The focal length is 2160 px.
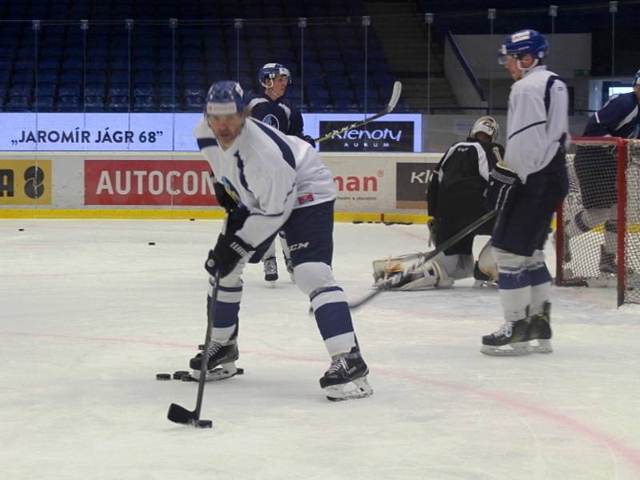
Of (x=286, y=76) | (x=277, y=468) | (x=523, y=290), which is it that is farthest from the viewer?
(x=286, y=76)

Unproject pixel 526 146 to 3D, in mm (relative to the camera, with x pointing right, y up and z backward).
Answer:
(693, 316, -7260)

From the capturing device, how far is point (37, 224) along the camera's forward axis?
62.4 feet

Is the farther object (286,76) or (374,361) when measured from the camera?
(286,76)

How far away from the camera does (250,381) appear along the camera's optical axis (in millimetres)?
6642

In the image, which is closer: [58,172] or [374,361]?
[374,361]

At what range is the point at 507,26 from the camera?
70.2 feet

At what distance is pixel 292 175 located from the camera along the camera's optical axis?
5.85m

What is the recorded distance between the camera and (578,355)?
7.53 m

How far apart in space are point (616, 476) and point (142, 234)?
42.7 feet

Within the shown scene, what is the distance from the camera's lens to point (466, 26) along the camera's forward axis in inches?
866

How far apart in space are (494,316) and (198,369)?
3071 millimetres

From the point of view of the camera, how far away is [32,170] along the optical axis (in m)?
20.1

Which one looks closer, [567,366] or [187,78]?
[567,366]

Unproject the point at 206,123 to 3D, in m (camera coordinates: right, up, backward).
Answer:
(-0.32, 0.33, -6.05)

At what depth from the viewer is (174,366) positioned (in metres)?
7.09

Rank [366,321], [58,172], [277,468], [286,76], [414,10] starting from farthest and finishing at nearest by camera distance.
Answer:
[414,10]
[58,172]
[286,76]
[366,321]
[277,468]

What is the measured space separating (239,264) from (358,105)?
14633mm

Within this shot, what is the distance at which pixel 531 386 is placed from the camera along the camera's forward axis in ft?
21.3

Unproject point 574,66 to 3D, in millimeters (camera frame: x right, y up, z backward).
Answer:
(2583, 1764, -21872)

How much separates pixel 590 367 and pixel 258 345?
54.5 inches

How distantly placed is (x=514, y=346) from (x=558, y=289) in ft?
12.2

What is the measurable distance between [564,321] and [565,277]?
245 centimetres
